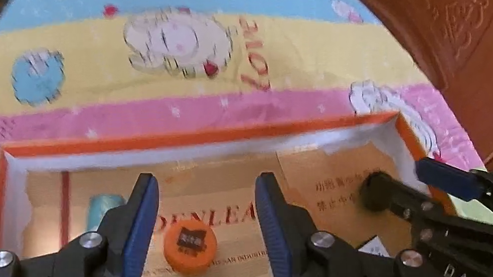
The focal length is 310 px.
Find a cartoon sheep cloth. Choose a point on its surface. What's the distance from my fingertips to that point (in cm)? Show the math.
Where the fingertips would meet: at (208, 182), depth: about 13.1 cm
Cartoon sheep cloth: at (177, 41), depth: about 29.9 cm
Forward = object depth - fingertip depth = 29.9 - 13.1 = 16.8 cm
Right of the fingertips: about -3.1 cm
Down from the fingertips: about -9.6 cm
Distance = sqrt(forward^2 + right^2 + down^2) = sqrt(16.8^2 + (-3.1)^2 + (-9.6)^2) = 19.6 cm
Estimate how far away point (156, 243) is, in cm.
16.1
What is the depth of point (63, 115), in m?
0.221
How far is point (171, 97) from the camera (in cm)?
24.7
